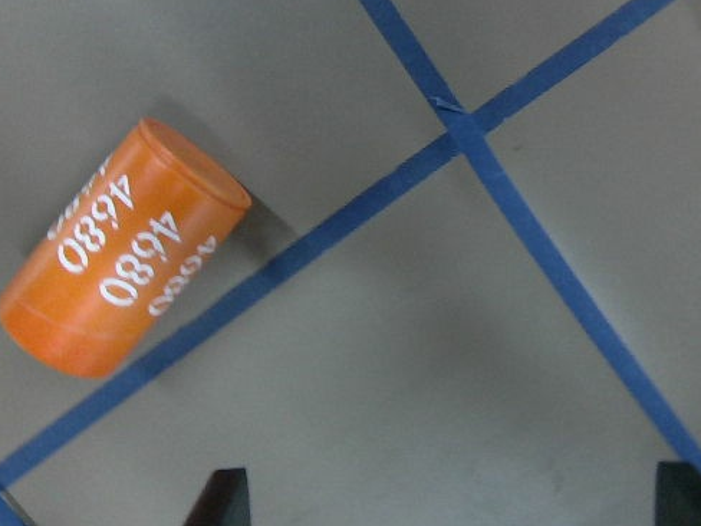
[request] Range to the surface at [575, 293]? In meters, please.
[reply] 0.272
[request] How far is the surface at [163, 269] from where the picture was taken? In meters, please.
[reply] 0.234
[request] Estimate how far the surface at [344, 348] lies from the surface at [575, 293] in the physical scene. In meters, please.
[reply] 0.099
